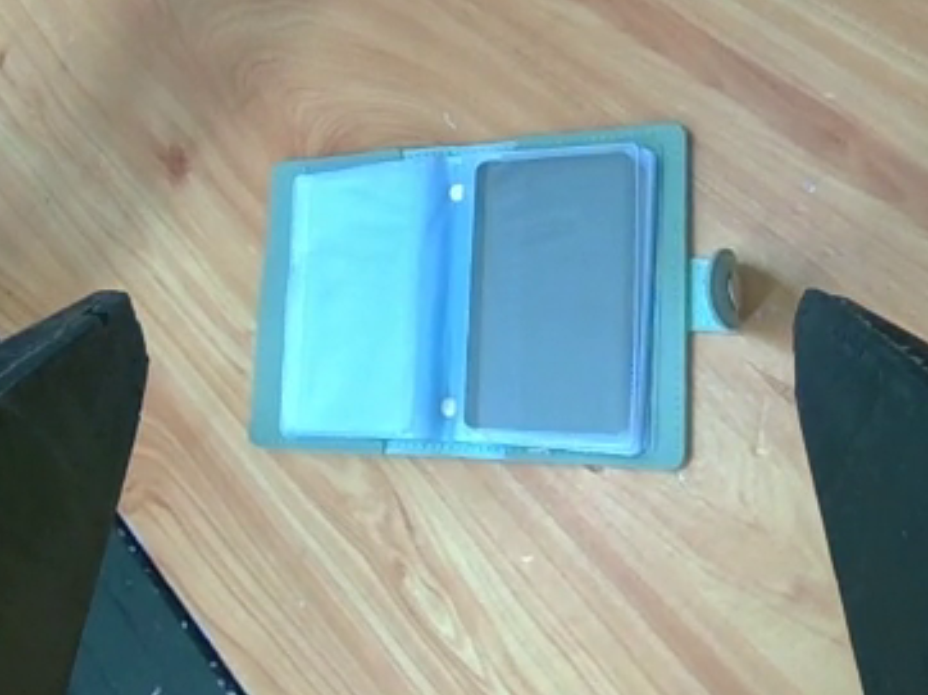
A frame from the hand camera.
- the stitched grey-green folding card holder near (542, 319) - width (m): 0.102
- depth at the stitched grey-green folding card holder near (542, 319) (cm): 34.3
